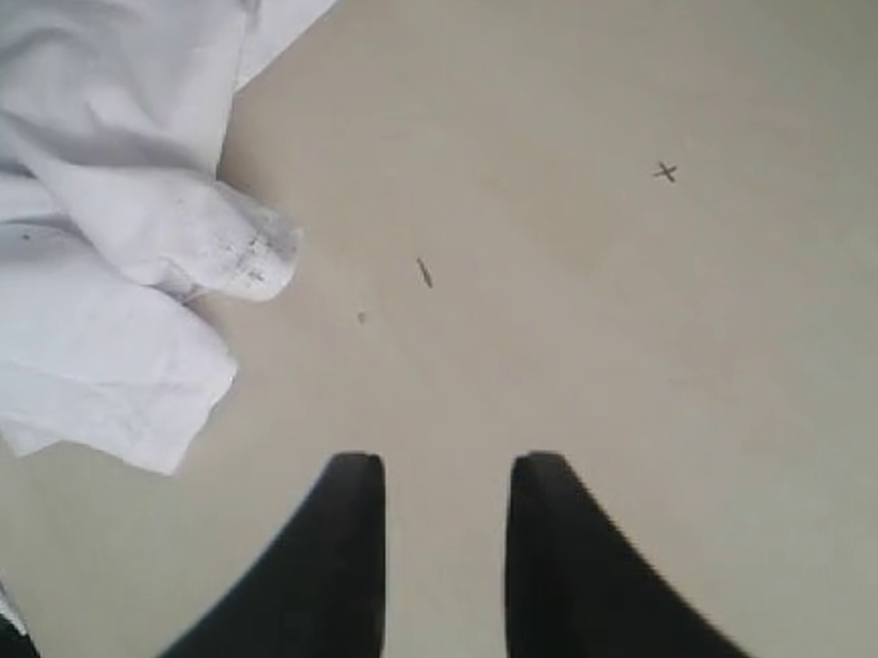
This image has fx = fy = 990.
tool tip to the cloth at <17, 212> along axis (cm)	28
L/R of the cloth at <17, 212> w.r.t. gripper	left
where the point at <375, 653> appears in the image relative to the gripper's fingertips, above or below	below
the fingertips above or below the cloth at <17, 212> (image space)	below
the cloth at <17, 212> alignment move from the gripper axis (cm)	left: 17, then down: 5
